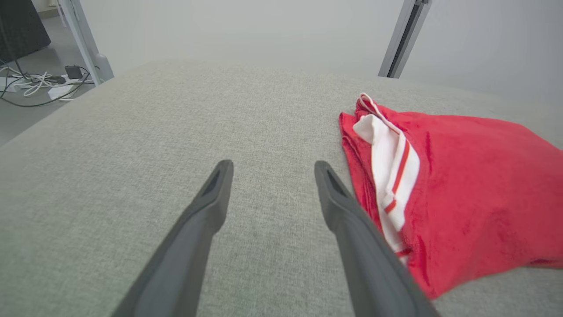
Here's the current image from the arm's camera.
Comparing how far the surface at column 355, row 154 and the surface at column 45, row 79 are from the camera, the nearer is the surface at column 355, row 154.
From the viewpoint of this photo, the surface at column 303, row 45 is 26.3 inches away.
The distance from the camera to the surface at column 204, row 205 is 3.0 inches.
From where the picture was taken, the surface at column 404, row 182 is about 6.0 inches away.
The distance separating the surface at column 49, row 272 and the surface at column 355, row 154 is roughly 9.4 inches.
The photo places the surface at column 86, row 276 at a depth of 5.0 inches.
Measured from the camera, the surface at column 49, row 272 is 5.0 inches away.
